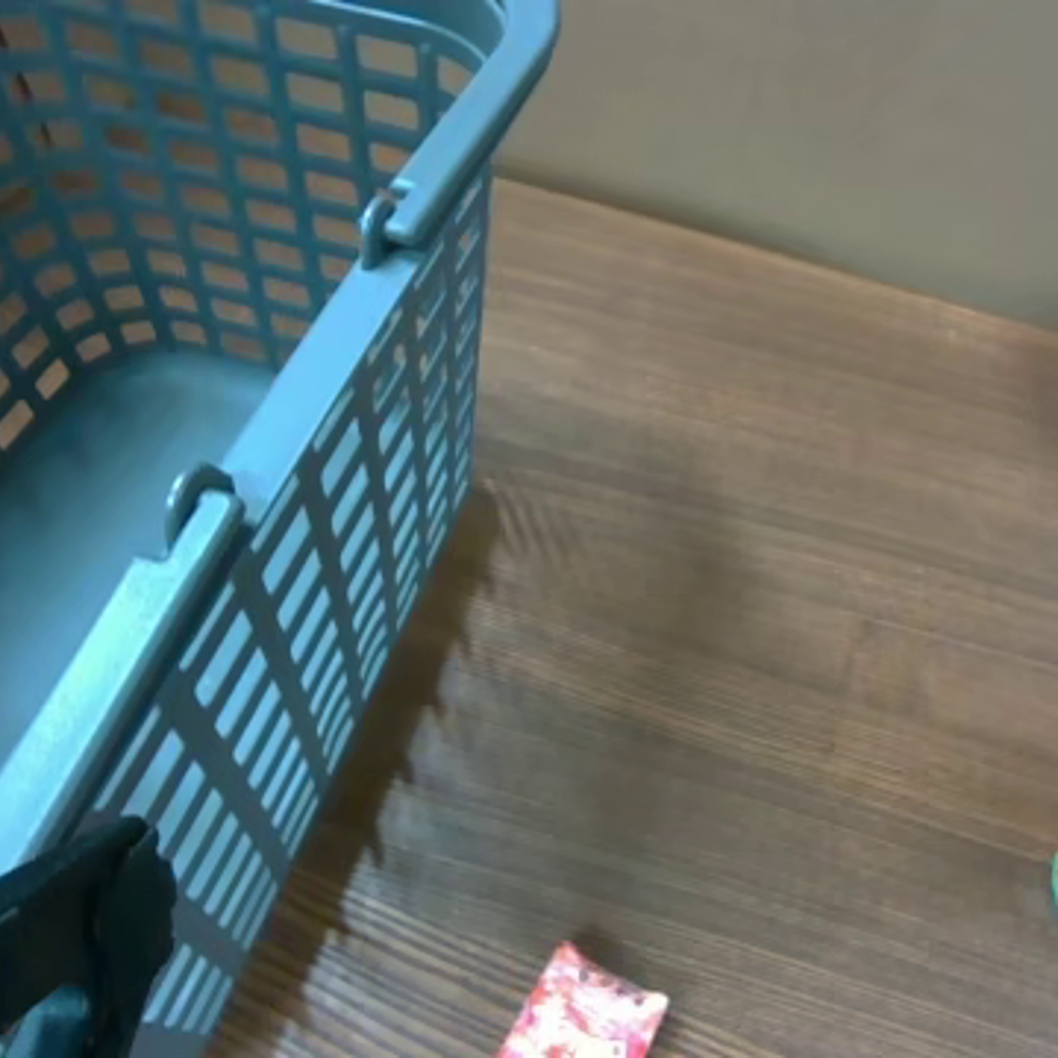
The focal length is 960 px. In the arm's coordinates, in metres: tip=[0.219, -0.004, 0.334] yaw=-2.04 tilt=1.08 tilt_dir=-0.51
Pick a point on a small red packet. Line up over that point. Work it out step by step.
Small red packet: pixel (592, 1015)
Where the gripper would land: below the picture
Gap right in the picture ≈ 0.009 m
Gap up in the picture ≈ 0.034 m
Picture right, in the arm's axes = (cos(yaw), sin(yaw)) = (cos(-2.04), sin(-2.04)) = (-0.452, -0.892)
Picture up, in the arm's axes = (-sin(yaw), cos(yaw)) = (0.892, -0.452)
Move = gap right × picture right + gap up × picture up = 0.009 × (-0.452, -0.892) + 0.034 × (0.892, -0.452) = (0.026, -0.023) m
Goal = tip + move = (0.219, -0.004) + (0.026, -0.023) = (0.245, -0.027) m
Distance to move = √(0.026² + (-0.023)²) = 0.035 m
Lined up before moving (within 0.02 m)? 0.035 ≥ 0.02, so no
